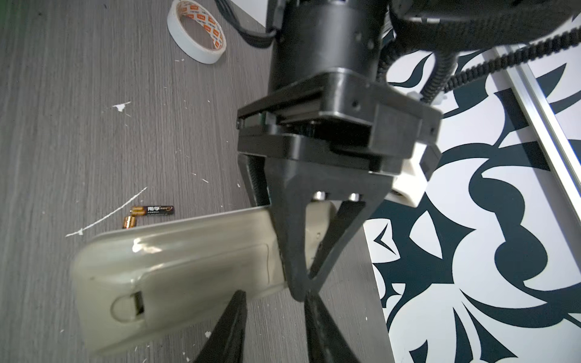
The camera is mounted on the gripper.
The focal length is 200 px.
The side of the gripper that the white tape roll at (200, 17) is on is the left.
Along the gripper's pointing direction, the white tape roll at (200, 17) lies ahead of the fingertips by 0.39 m.
